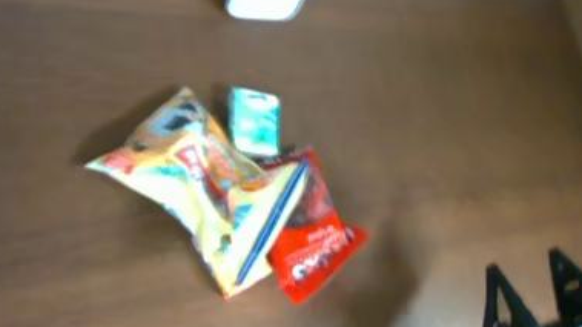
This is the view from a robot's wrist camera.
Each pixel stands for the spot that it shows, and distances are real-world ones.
Going straight from point (82,290) to point (581,191) covers 799 mm.
When point (129,65) and point (495,232) are compared by distance to the camera, the closer is point (129,65).
From the viewpoint of this photo, point (581,191) is 835 mm away.
Looking through the camera, point (97,65) is about 556 mm away.
In the real scene, point (231,83) and point (97,65) are separated by 142 mm, point to point.
Measured point to point, point (129,65) and point (63,283) are 237 mm apart.
Point (82,290) and point (231,83) differ in depth, and the closer of them is point (82,290).
Point (63,283) has a depth from the camera of 475 mm.
